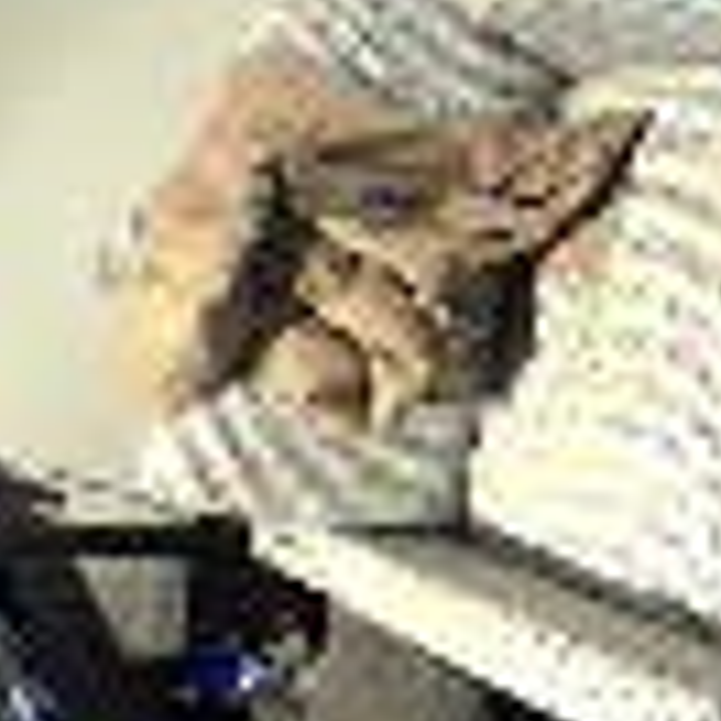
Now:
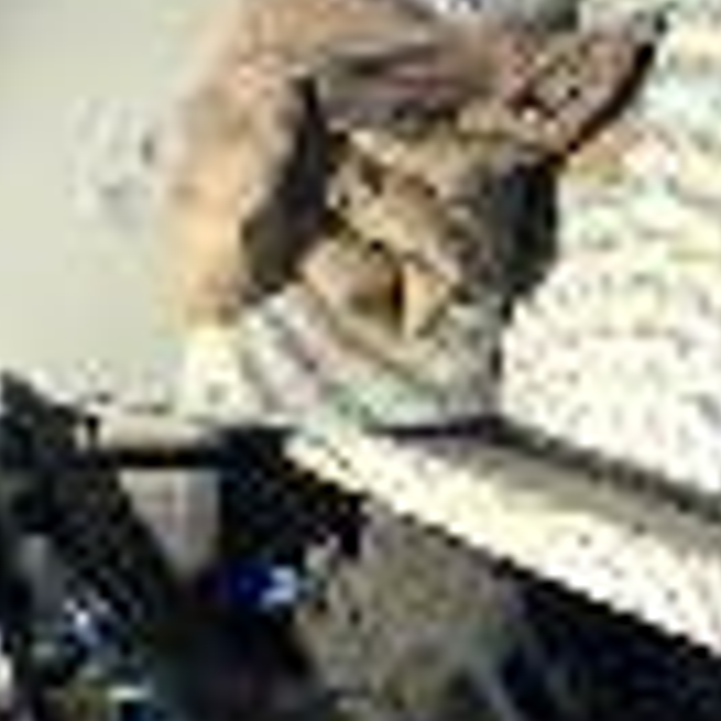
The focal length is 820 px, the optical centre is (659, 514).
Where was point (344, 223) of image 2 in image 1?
[311, 312]
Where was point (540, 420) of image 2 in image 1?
[509, 526]
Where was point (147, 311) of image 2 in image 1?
[128, 387]
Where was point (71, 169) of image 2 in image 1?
[59, 239]
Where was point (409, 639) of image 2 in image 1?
out of view
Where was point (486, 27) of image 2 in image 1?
[466, 116]
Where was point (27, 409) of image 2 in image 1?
out of view
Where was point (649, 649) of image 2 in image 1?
out of view
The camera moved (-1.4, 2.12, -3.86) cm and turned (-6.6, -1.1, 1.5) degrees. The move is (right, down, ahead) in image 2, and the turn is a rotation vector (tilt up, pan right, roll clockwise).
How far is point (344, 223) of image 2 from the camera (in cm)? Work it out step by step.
In image 1: (311, 312)
Lens distortion: too large to triangulate
Depth ≈ 82.9 cm
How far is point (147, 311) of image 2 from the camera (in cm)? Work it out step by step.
In image 1: (128, 387)
Lens distortion: too large to triangulate
Depth ≈ 203.0 cm
